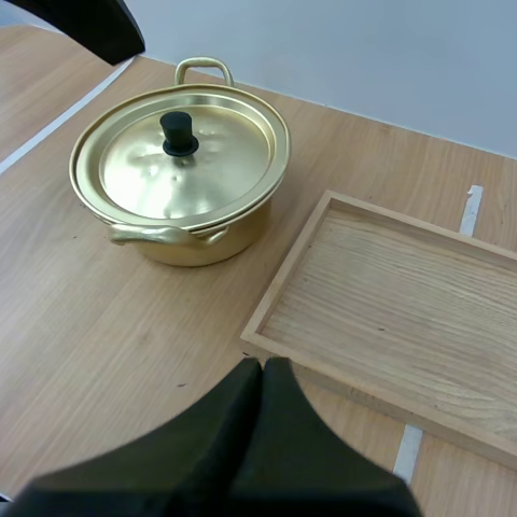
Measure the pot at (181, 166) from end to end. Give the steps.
Physical size ≈ 16.6 cm
Opposite edges: (135, 97), (246, 246)
Apparent size = sqrt((246 - 135)^2 + (246 - 97)^2) = 186 px
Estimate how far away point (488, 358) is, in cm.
30.4
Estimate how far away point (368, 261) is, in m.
0.350
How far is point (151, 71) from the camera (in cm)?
51.7
